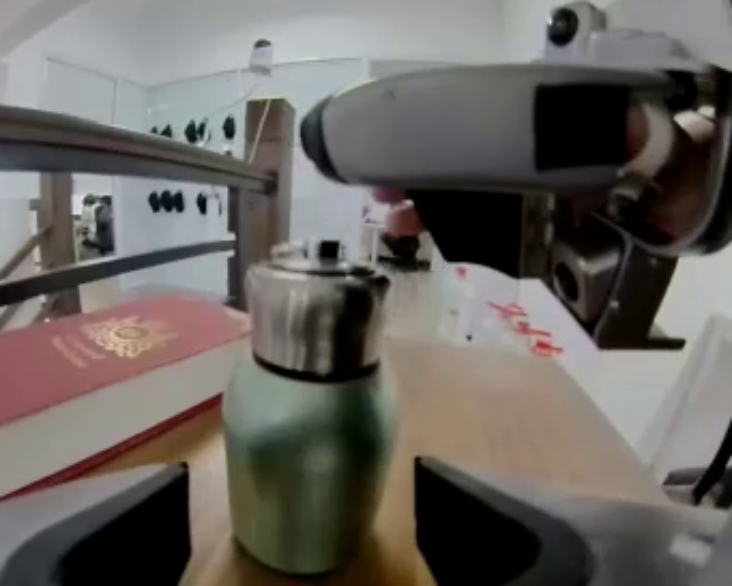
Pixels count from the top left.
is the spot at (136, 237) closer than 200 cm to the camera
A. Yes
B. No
B
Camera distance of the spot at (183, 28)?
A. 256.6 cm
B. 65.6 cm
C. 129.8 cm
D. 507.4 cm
A
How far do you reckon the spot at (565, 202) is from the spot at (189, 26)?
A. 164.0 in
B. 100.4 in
A
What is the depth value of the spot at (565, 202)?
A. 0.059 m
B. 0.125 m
B
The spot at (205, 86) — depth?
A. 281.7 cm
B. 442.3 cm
A
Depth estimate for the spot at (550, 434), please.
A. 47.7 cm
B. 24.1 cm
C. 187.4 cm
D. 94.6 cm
B
